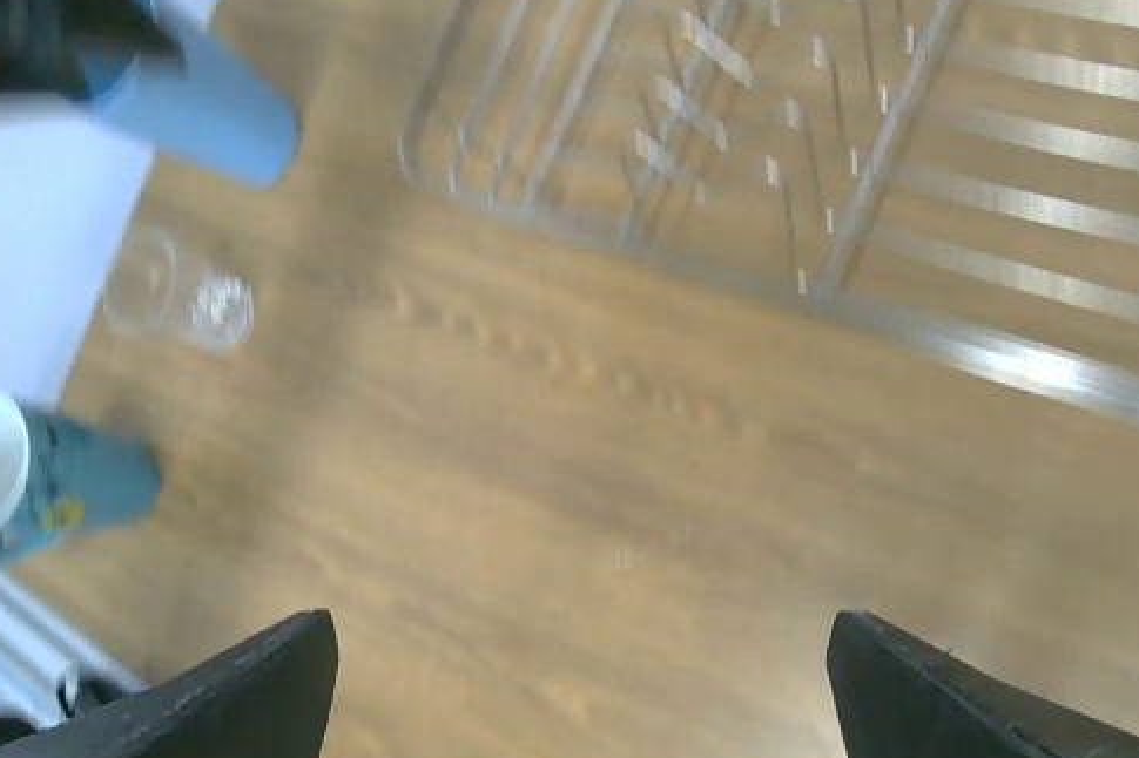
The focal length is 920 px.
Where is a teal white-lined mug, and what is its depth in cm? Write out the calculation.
Position in the image: (34, 475)
Edges: (51, 409), (51, 545)
Span in pixels = 545 - 409 = 136 px
Physical span ≈ 8.5 cm
Depth = focal length · physical span / span in pixels = 920 · 8.5 / 136 = 57.5 cm
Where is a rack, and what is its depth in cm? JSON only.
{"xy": [926, 188], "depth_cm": 42.9}
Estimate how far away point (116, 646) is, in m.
0.624
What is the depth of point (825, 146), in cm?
45.2
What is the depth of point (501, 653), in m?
0.496
